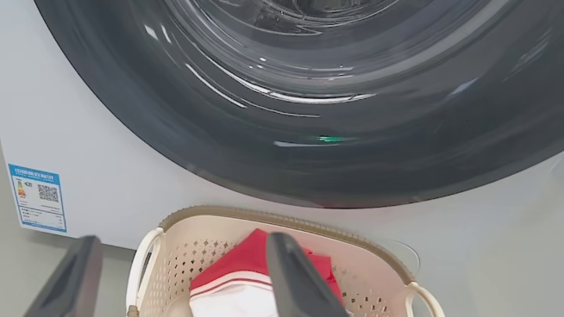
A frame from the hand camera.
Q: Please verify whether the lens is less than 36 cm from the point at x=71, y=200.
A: no
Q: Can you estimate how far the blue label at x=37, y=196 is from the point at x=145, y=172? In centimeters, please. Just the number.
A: 15.5
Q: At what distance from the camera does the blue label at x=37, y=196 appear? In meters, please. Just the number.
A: 0.479
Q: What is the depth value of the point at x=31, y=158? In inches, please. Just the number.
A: 17.5
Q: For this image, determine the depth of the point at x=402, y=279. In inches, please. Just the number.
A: 18.2
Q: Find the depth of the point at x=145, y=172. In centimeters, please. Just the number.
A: 46.2
